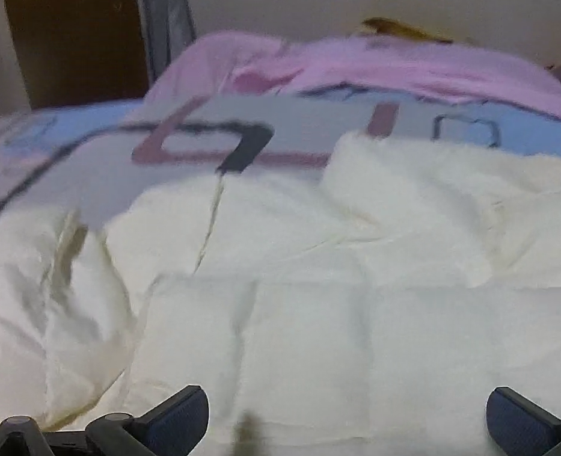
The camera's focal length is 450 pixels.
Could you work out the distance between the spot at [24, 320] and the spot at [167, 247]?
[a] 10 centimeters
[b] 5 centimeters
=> [a]
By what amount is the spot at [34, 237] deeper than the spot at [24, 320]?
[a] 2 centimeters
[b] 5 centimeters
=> [b]
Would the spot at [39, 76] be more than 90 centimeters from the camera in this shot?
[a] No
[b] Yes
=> [b]
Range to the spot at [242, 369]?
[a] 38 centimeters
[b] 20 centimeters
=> [b]
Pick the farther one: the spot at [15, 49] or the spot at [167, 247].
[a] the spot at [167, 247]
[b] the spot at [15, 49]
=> [b]
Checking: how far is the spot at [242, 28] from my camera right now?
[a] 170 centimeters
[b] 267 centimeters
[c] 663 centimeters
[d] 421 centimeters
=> [a]
